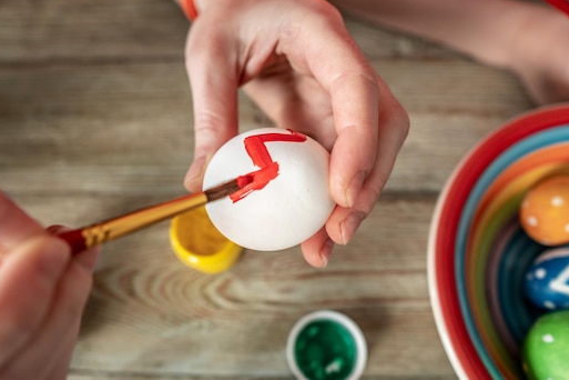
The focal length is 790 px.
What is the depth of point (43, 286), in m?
0.20
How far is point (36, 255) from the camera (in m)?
0.20
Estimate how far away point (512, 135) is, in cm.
31.9
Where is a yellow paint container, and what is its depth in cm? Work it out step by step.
Position in the image: (202, 242)
Endpoints: (172, 219), (230, 267)
Span in the image = sqrt((230 - 172)^2 + (267 - 219)^2) = 75 px
True span: about 3.3 cm
Distance = focal length * true span / span in the image = 790 * 3.3 / 75 = 34.8 cm
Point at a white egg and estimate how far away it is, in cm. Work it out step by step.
Position in the image: (280, 192)
Endpoints: (224, 235), (318, 143)
Span in the image = sqrt((318 - 224)^2 + (235 - 143)^2) = 132 px
True span: about 4.4 cm
Distance = focal length * true span / span in the image = 790 * 4.4 / 132 = 26.3 cm
